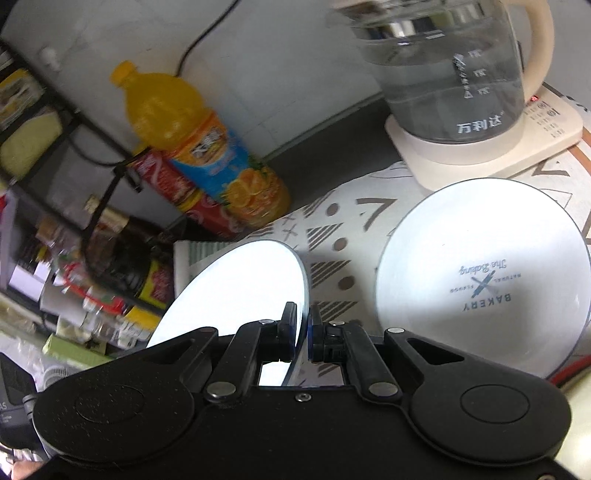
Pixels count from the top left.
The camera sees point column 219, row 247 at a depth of 14.8 inches.
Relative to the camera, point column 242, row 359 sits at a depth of 2.8 inches.
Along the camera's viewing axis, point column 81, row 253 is 8.9 inches out.
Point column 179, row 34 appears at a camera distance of 9.2 inches.
